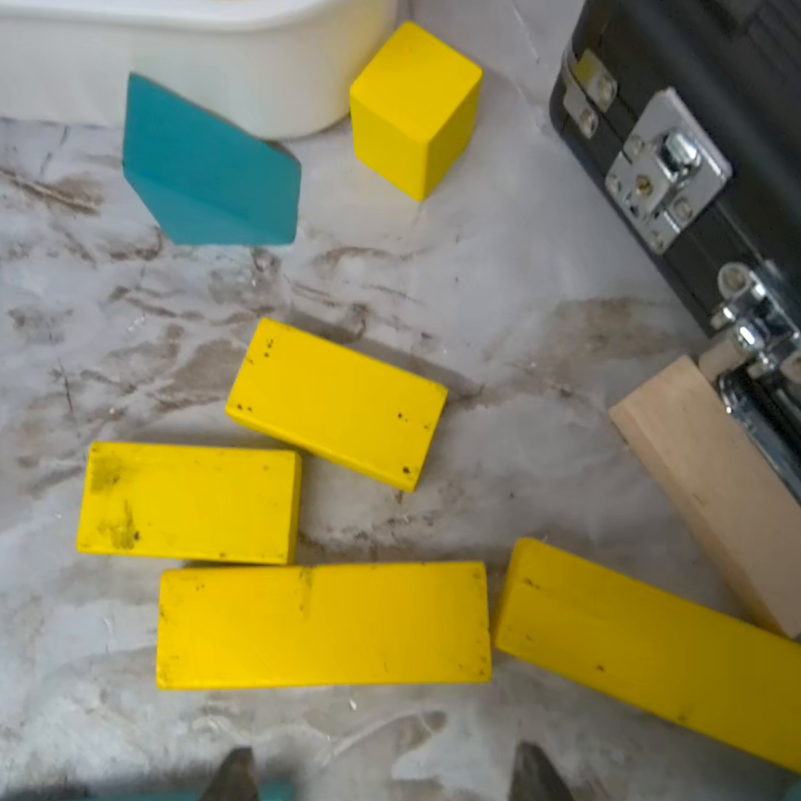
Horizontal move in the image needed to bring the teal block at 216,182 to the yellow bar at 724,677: right.
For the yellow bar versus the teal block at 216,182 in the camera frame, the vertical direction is down.
